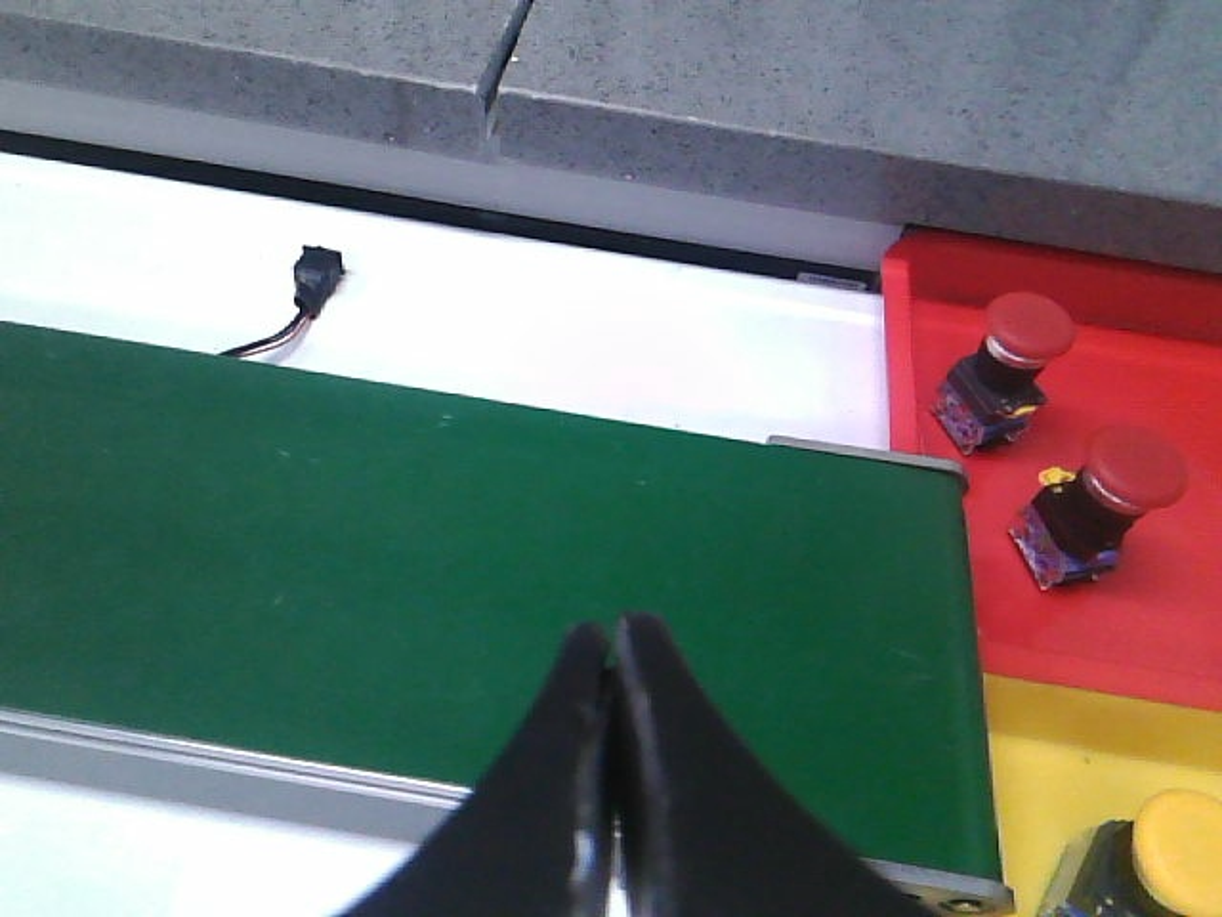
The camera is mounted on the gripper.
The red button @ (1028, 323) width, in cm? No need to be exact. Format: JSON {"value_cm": 4}
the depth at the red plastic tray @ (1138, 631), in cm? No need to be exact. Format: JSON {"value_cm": 41}
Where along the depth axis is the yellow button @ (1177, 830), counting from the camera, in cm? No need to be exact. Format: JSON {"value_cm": 28}
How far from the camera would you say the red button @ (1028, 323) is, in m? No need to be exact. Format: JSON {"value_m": 0.41}
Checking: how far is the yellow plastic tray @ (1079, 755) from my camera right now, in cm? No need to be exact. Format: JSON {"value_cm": 37}
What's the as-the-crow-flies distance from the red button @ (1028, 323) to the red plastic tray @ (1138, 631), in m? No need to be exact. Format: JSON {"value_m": 0.14}
